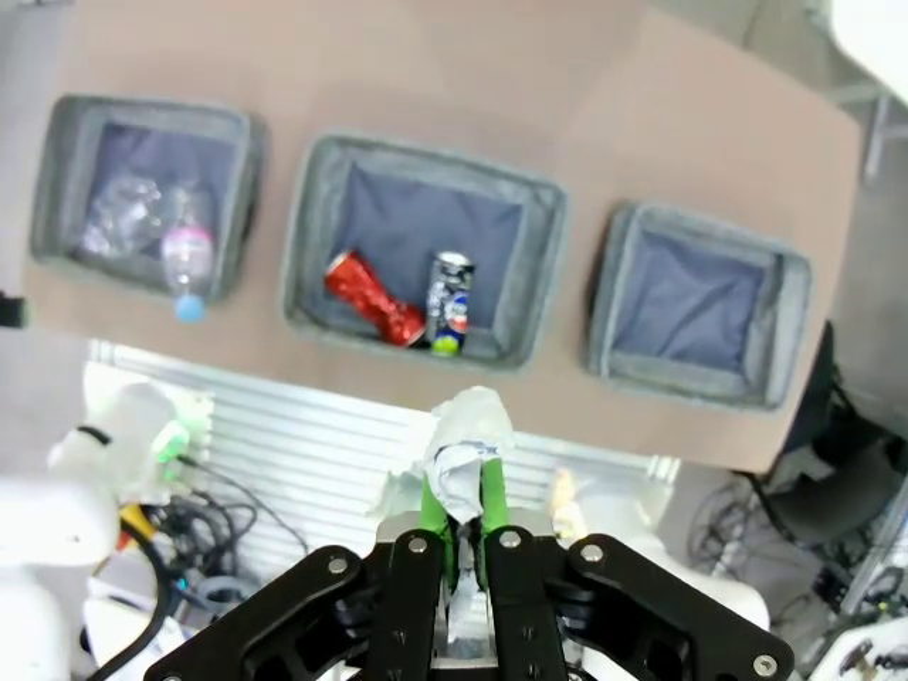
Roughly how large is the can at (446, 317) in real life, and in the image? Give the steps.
Actual size ≈ 11.4 cm
Opposite edges: (443, 353), (454, 252)
Size in the image = √((454 - 443)² + (353 - 252)²) = 102 px
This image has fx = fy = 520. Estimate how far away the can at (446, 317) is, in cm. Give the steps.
Distance = focal length × actual size / size in the image = 520 × 11.4 / 102 = 58.1 cm
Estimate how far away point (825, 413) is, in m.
1.220
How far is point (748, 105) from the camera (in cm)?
58.2
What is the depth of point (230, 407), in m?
0.786
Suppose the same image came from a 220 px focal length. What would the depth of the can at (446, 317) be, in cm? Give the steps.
Distance = focal length × actual size / size in the image = 220 × 11.4 / 102 = 24.6 cm
